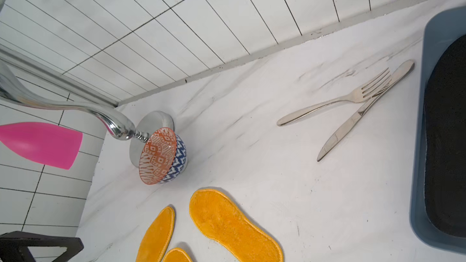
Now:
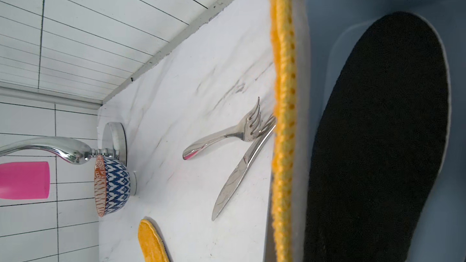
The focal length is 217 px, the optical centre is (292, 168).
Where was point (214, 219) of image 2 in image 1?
[319, 160]
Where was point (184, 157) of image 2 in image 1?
[279, 124]
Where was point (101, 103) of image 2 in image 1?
[116, 104]
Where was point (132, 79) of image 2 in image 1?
[186, 81]
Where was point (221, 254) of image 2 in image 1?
[326, 185]
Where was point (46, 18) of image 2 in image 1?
[171, 10]
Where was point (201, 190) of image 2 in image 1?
[300, 144]
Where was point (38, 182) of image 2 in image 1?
[67, 149]
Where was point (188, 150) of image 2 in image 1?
[287, 118]
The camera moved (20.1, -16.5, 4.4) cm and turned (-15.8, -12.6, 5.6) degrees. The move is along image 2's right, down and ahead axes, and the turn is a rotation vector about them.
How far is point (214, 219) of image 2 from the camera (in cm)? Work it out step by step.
In image 1: (319, 160)
Lens distortion: small
Without the rotation = (319, 160) rotated by (15.8, 12.6, -5.6) degrees = (369, 90)
Shift in x = 369 - 214 = 155 px
Pixels from centre = 369 - 292 = 77 px
Depth = (focal length * move right - pixels from centre * move ahead) / shift = (217 * 20.1 - 77 * 4.4) / 155 = (4361.7 - 338.8) / 155 = 4022.9 / 155 = 26.0 cm
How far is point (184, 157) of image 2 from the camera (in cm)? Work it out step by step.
In image 1: (279, 124)
Lens distortion: small
Without the rotation = (279, 124) rotated by (15.8, 12.6, -5.6) degrees = (320, 55)
Shift in x = 320 - 184 = 136 px
Pixels from centre = 320 - 292 = 28 px
Depth = (focal length * move right - pixels from centre * move ahead) / shift = (217 * 20.1 - 28 * 4.4) / 136 = (4361.7 - 123.2) / 136 = 4238.5 / 136 = 31.2 cm
